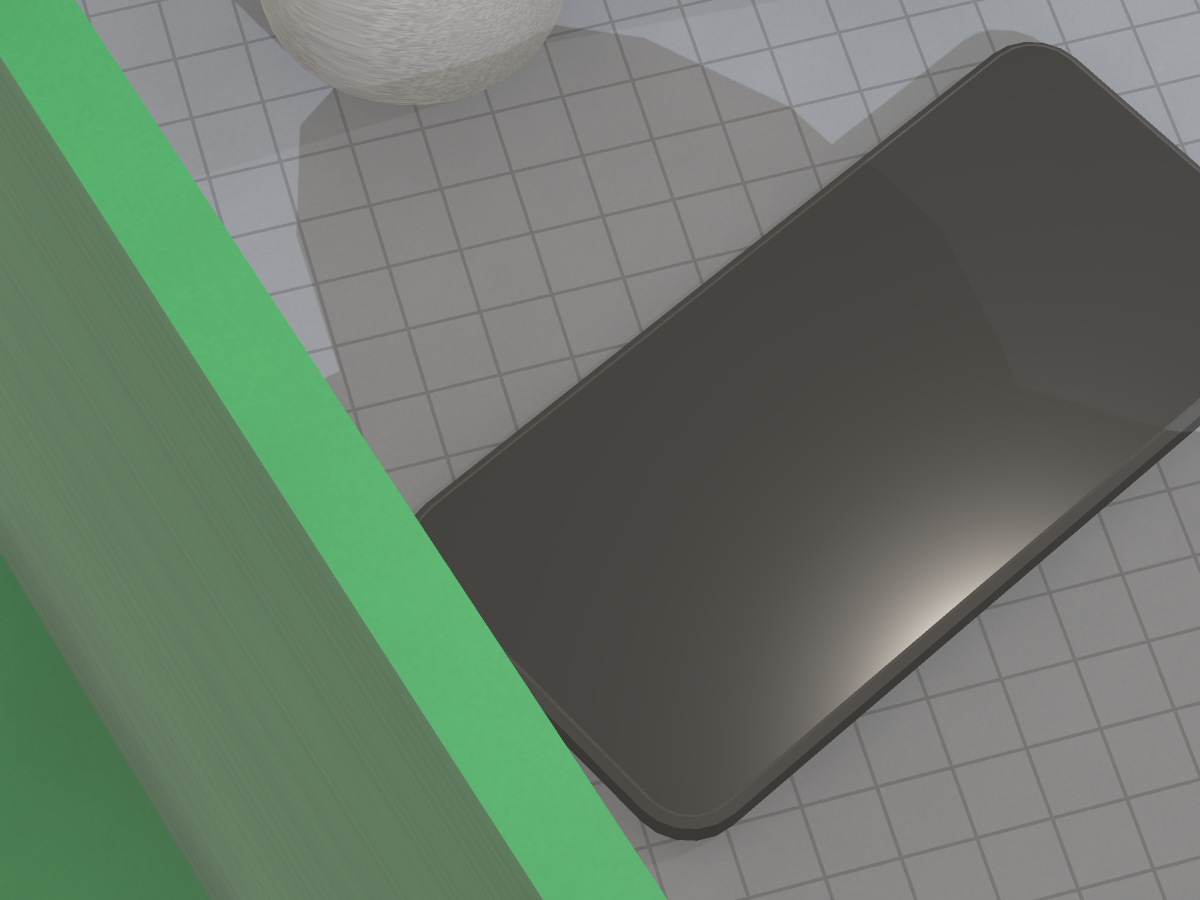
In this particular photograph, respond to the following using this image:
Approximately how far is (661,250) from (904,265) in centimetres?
4.4

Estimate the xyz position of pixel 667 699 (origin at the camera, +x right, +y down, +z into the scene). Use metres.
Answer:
(0.011, 0.041, 0.683)

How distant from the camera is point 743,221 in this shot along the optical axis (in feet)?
2.42

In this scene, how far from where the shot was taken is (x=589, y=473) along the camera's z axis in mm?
702

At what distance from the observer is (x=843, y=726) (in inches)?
27.01

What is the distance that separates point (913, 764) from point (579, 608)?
0.06 m

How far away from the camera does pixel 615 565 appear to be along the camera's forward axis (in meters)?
0.69

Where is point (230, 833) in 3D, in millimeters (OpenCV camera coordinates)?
(-55, 57, 616)

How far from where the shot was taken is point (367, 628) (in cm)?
45.4

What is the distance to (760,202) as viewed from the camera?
738mm

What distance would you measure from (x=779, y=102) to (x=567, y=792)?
0.32 meters

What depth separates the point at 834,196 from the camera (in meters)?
0.73

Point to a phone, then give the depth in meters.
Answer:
(843,441), 0.706 meters

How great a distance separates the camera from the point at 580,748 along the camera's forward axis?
0.68m

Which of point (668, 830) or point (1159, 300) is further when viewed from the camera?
point (1159, 300)

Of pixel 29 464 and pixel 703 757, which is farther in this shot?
pixel 703 757

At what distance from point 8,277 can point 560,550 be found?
0.16 m

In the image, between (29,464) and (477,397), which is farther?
(477,397)
